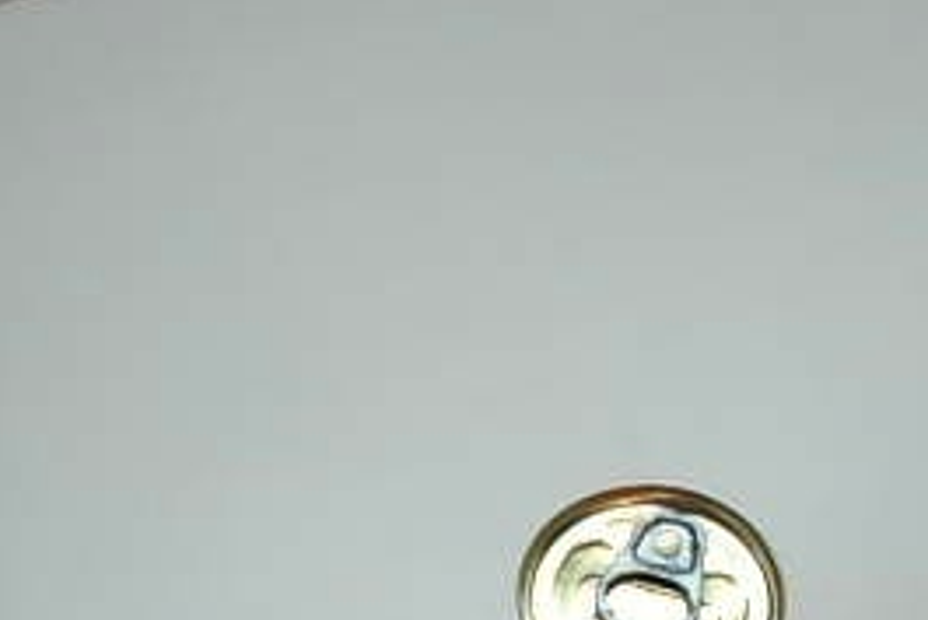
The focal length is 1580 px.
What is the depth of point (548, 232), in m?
0.482
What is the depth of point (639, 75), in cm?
51.7
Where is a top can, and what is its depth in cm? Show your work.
Location: (653, 597)
Edge pixels: (520, 597), (782, 597)
Apparent size = 782 - 520 = 262 px
Actual size ≈ 5.3 cm
Distance = focal length · actual size / apparent size = 1580 · 5.3 / 262 = 32.0 cm
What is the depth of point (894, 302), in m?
0.456
